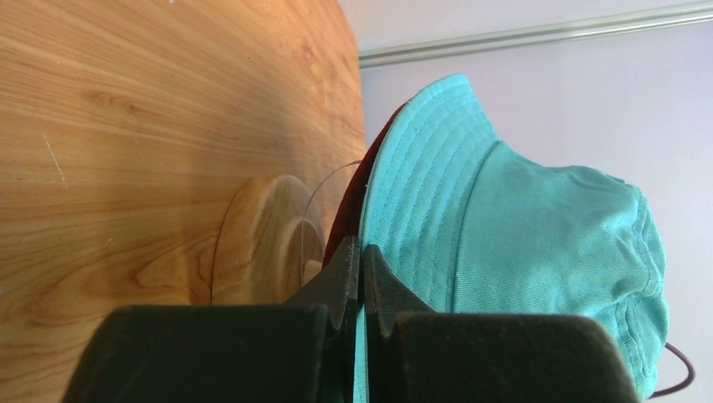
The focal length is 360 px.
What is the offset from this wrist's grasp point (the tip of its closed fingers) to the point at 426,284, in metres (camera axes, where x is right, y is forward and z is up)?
(0.028, 0.004, -0.015)

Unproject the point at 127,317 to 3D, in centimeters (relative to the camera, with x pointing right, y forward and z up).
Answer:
(-2.3, 3.4, -1.1)

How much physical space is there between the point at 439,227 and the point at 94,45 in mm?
153

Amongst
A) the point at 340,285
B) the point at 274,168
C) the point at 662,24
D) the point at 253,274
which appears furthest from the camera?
the point at 662,24

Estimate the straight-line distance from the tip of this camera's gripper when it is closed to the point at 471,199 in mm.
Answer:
65

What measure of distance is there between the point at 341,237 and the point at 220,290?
0.081 metres

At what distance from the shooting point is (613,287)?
170mm

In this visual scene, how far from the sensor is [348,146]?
1.861 feet

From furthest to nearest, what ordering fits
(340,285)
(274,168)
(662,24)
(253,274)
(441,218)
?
(662,24) → (274,168) → (253,274) → (441,218) → (340,285)

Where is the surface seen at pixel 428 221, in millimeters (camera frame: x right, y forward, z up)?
(30, 166, -7)

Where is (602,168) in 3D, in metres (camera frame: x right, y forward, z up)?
(0.512, 0.770, 0.079)

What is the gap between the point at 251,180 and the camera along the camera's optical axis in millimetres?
241

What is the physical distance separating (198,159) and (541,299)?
180mm

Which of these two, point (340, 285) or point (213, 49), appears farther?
point (213, 49)

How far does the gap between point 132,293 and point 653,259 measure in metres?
0.250

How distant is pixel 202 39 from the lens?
19.8 centimetres

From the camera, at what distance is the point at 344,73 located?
583mm

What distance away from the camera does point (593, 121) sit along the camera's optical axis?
0.765 meters

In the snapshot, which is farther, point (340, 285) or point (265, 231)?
point (265, 231)

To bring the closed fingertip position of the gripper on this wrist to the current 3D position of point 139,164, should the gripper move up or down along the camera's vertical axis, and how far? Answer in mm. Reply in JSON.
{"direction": "up", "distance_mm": 35}

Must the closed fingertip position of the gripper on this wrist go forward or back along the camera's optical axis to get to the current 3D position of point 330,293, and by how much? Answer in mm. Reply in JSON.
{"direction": "back", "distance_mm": 60}

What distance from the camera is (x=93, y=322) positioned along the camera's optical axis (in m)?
0.121

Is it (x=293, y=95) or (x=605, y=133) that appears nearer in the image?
(x=293, y=95)

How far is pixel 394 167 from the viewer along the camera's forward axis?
0.531ft

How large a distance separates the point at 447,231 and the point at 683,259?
87.4cm

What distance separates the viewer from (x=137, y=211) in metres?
0.144

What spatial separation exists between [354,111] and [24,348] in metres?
0.592
